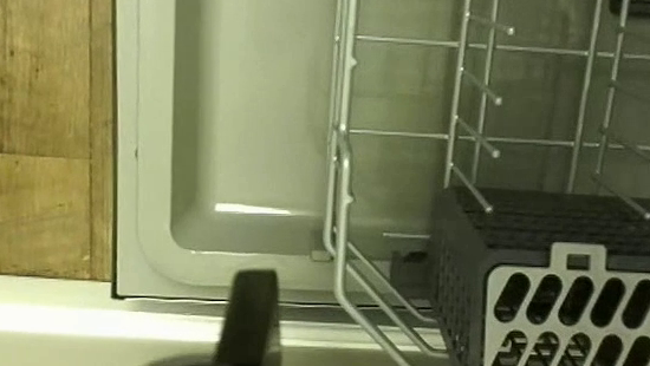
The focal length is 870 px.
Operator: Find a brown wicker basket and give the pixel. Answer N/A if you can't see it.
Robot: N/A
Operator: Please report the distance between the lens and the lowered door at (259, 31). Round it. Answer N/A if you can't see it.
Robot: 57 centimetres
Operator: Depth reading at the dark cutlery basket at (571, 332)? Round it. Answer N/A if you can't see it.
Robot: 40 centimetres
